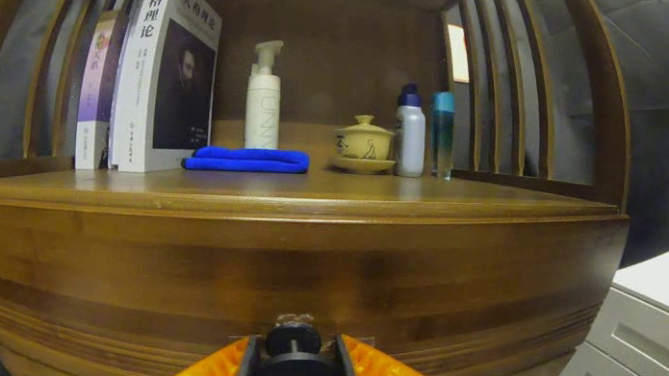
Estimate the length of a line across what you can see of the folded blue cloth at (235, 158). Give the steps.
Physical size: about 13.7 cm
Endpoints: (187, 157), (309, 162)
Size in pixels = sqrt((309 - 187)^2 + (162 - 157)^2) = 122 px
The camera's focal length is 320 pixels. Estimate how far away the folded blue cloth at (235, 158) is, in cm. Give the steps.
Distance = focal length * physical size / size in pixels = 320 * 13.7 / 122 = 35.9 cm
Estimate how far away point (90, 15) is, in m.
0.253
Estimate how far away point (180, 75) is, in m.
0.316
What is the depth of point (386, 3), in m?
0.440
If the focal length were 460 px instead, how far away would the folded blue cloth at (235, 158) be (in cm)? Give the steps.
Distance = focal length * physical size / size in pixels = 460 * 13.7 / 122 = 51.7 cm
